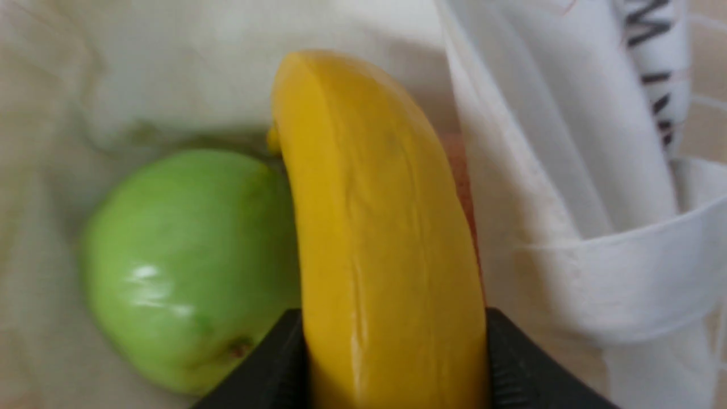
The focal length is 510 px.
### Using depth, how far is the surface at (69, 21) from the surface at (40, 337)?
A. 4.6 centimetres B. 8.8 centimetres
B

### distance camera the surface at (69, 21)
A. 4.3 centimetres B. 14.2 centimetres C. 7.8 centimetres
B

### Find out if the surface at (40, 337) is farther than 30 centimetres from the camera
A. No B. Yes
A

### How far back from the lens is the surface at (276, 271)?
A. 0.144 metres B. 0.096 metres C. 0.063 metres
A

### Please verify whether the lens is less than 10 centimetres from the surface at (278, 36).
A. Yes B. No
B

